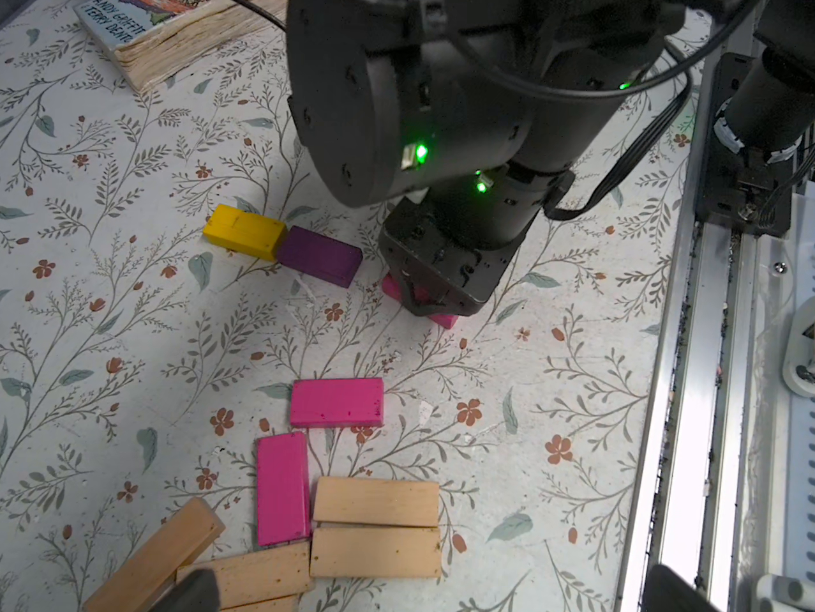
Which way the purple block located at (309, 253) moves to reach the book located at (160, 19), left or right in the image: left.
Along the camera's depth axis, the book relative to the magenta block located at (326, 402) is farther.
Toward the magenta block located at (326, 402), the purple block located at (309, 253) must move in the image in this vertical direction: down.
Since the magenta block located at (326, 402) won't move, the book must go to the right in the image to meet it.
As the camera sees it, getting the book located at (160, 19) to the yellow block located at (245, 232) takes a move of 115 millimeters right, 211 millimeters down and 77 millimeters back.
